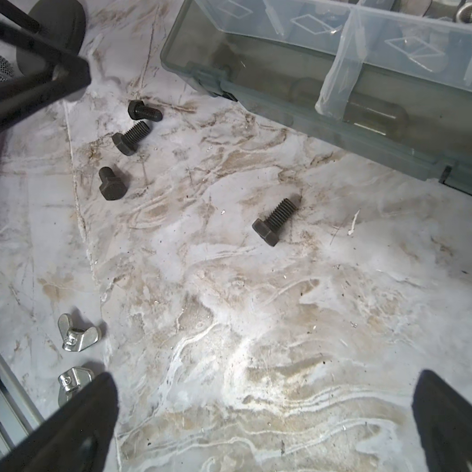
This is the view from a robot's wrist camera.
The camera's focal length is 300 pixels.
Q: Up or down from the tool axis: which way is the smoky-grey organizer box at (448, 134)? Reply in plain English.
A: In the gripper's frame, the vertical direction toward the smoky-grey organizer box at (448, 134) is up.
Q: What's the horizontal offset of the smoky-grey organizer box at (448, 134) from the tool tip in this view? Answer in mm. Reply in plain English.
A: To be in line with the smoky-grey organizer box at (448, 134), the fingertips should slide 122 mm to the right.
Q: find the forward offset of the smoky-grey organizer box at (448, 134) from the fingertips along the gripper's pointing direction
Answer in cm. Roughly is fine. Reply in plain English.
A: To be level with the smoky-grey organizer box at (448, 134), the gripper must still advance 14 cm.
